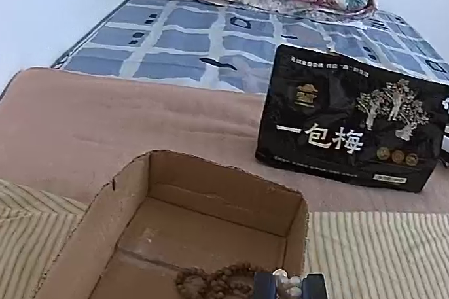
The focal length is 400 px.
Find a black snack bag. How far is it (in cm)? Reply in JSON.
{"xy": [347, 119], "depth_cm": 49.1}
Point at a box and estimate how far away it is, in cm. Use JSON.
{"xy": [173, 211], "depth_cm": 39.5}
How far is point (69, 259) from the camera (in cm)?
26.6
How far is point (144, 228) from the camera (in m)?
0.369
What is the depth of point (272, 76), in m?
0.466
